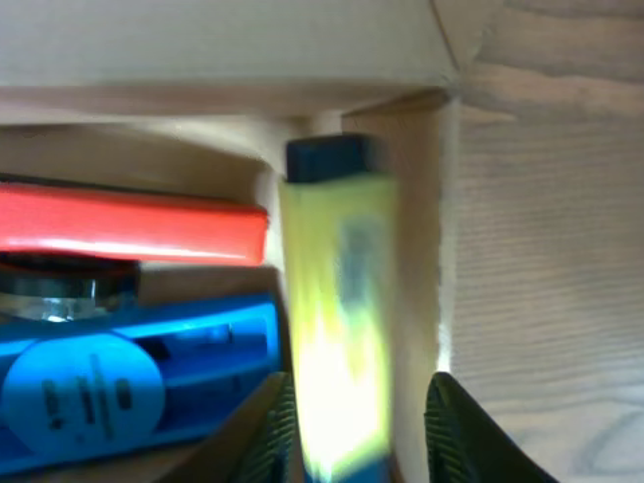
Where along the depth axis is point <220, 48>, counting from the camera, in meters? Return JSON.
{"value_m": 0.086}
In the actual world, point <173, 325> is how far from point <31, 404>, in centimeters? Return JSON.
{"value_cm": 5.7}
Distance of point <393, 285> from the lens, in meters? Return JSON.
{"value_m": 0.134}
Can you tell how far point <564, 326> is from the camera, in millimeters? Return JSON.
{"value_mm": 235}
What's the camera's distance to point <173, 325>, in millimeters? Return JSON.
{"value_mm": 169}
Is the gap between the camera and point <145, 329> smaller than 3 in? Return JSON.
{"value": false}
